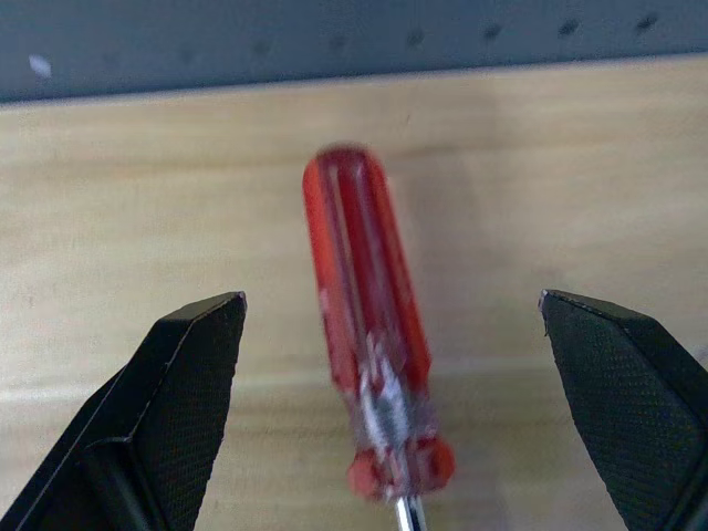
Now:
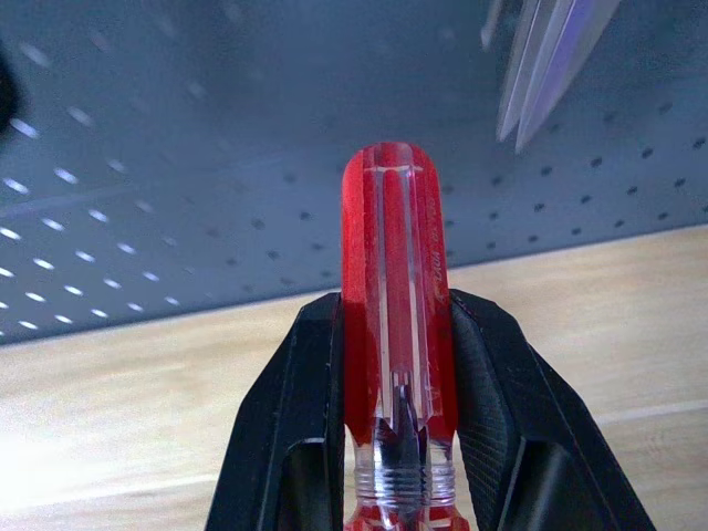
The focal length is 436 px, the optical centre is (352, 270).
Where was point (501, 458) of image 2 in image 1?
on the gripper
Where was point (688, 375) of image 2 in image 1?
out of view
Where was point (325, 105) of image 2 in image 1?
out of view
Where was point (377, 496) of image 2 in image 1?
moved
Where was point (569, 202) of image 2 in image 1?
out of view
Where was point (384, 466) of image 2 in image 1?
moved
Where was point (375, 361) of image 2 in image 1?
moved
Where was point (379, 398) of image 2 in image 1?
moved
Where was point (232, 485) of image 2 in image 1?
on the gripper
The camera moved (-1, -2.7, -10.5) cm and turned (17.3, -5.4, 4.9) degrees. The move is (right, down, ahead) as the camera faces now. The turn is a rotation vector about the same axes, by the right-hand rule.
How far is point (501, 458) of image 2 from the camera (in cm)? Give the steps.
In image 1: it moves with the camera, so can't triangulate
Depth ≈ 6.4 cm
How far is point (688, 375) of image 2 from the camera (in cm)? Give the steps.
In image 1: out of view, so can't triangulate
Depth ≈ 19.9 cm
